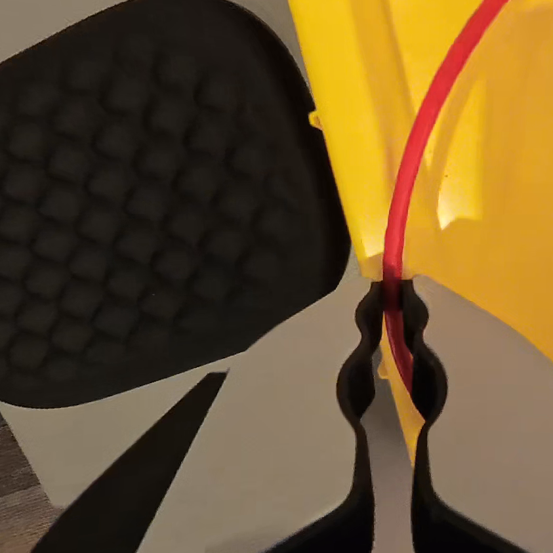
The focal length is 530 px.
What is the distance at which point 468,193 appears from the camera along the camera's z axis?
176 millimetres

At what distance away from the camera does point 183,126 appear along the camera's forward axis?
0.641 feet

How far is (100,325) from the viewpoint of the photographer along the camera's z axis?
223mm

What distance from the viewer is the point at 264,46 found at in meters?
0.188

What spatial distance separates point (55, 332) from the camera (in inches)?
9.11

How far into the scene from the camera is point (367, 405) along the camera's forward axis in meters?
0.107

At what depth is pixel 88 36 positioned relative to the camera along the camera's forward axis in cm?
20.1

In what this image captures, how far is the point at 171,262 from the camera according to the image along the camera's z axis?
0.680 feet
